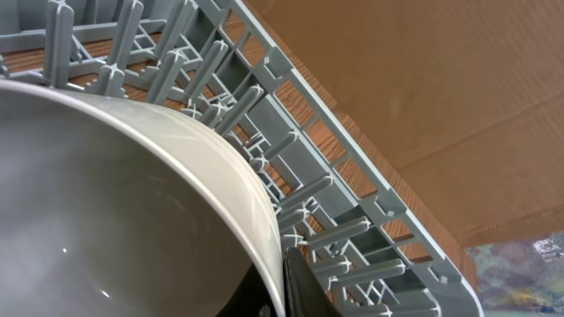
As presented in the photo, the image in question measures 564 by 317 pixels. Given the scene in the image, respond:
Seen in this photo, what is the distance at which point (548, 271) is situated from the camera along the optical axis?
502 mm

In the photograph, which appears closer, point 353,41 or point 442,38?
point 442,38

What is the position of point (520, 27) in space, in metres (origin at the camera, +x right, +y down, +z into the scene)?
(0.307, -0.166, 0.362)

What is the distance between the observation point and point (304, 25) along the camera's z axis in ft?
1.60

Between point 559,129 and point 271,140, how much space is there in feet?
1.31

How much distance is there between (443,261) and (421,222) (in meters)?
0.22

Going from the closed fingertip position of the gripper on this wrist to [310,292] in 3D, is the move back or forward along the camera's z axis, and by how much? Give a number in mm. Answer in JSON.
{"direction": "back", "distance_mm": 31}

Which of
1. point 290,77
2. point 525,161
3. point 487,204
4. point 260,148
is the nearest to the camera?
point 290,77

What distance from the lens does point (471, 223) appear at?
20.47 inches

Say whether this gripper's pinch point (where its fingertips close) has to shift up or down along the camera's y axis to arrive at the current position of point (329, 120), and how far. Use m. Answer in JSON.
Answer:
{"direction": "up", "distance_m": 0.073}

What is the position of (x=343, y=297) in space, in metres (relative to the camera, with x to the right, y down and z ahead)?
(0.066, 0.145, 0.296)

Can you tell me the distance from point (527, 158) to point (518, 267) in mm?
233

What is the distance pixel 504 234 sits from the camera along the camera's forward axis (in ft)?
1.65

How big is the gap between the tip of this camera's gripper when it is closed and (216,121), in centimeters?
21.6

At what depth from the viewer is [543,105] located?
388 millimetres

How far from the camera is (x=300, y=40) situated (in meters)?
0.50

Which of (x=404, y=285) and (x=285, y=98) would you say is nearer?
(x=404, y=285)

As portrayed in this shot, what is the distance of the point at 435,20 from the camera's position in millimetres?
398

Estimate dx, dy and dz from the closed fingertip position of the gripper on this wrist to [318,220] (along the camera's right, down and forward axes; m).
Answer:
(0.048, 0.043, 0.257)

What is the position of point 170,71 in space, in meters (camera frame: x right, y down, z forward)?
(-0.086, -0.067, 0.224)

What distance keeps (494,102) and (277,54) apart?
0.34 meters

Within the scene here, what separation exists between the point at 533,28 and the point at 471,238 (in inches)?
14.31

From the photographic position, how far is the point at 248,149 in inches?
12.51

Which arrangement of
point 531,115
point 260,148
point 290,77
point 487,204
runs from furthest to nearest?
point 487,204 → point 531,115 → point 260,148 → point 290,77

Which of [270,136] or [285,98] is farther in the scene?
[285,98]

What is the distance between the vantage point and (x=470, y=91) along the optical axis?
42.0cm

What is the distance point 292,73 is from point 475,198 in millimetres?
417
